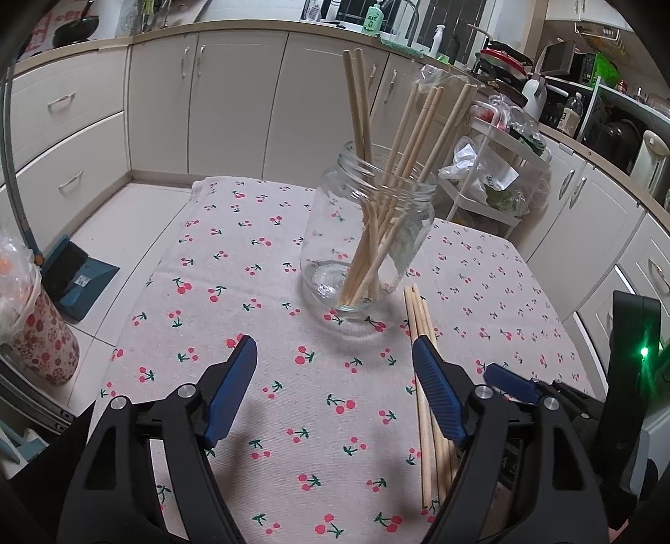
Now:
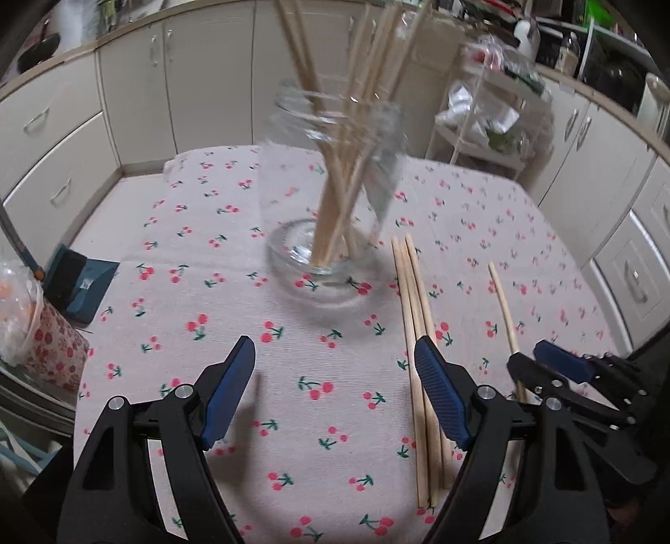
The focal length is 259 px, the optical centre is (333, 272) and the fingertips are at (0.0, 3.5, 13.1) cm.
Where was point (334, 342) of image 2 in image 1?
[356, 368]
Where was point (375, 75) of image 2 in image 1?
[414, 152]
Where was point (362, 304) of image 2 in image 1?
[379, 339]
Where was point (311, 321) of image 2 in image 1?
[337, 349]
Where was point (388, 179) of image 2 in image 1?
[413, 241]
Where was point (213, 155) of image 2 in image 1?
[244, 185]
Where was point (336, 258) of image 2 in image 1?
[360, 299]
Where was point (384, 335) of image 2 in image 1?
[396, 366]
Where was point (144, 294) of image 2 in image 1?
[181, 307]
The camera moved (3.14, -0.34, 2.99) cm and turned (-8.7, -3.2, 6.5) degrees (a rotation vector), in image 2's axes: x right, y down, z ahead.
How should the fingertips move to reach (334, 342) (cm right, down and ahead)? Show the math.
Same point in image 1: (356, 368)
Lens distortion: small
Without the rotation = (356, 368) rotated by (8.7, 3.2, -6.5) degrees = (378, 322)
Disparity in x = 378 - 334 = 44 px
Pixels from centre = 378 - 333 = 45 px
Depth = (focal length × move right - pixels from centre × move ahead) / disparity = (259 × 3.14 - 45 × 2.99) / 44 = (813.26 - 134.55) / 44 = 678.71 / 44 = 15.4 cm
Right of the camera = (x - centre x) × depth / focal length = (334 - 333) × 15.4 / 259 = 0.1 cm
Down from the camera = (y - centre y) × depth / focal length = (342 - 272) × 15.4 / 259 = 4.2 cm
Offset = (right, down, depth) - fingertips = (0.1, 4.2, 15.4) - (0.0, 3.5, 13.1) = (0.1, 0.7, 2.3) cm
Would closing now pinch that exact spot? no
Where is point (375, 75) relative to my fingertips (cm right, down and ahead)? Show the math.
Same point in image 1: (414, 152)
Lens distortion: large, but it mostly cancels out here
Without the rotation = (414, 152) rotated by (8.7, 3.2, -6.5) degrees = (420, 87)
Disparity in x = 420 - 375 = 45 px
Pixels from centre = 420 - 333 = 87 px
Depth = (focal length × move right - pixels from centre × move ahead) / disparity = (259 × 3.14 - 87 × 2.99) / 45 = (813.26 - 260.13) / 45 = 553.13 / 45 = 12.3 cm
Right of the camera ≈ 2.6 cm
Down from the camera ≈ -12.1 cm
Offset = (right, down, depth) - fingertips = (2.6, -12.1, 12.3) - (0.0, 3.5, 13.1) = (2.6, -15.6, -0.8) cm
Would closing now pinch that exact spot? no
